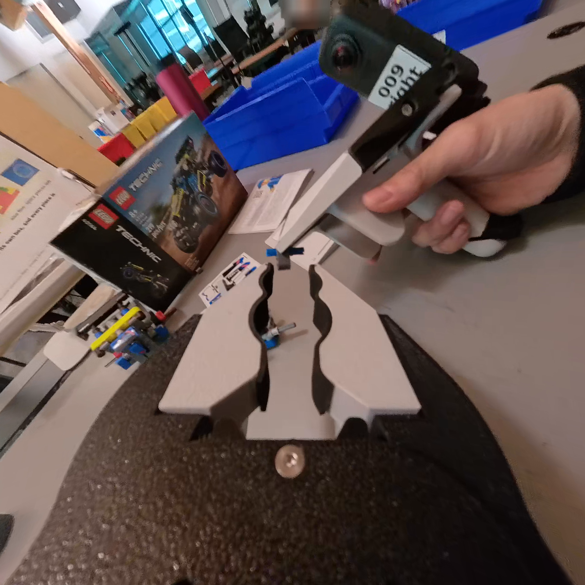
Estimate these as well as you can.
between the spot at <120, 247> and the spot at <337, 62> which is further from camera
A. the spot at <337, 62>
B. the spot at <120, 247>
B

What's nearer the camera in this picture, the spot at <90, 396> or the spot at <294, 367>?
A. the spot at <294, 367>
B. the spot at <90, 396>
A

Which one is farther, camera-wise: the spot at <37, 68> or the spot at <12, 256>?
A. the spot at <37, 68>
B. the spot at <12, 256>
A

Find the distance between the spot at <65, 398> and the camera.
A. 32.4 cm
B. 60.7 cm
A

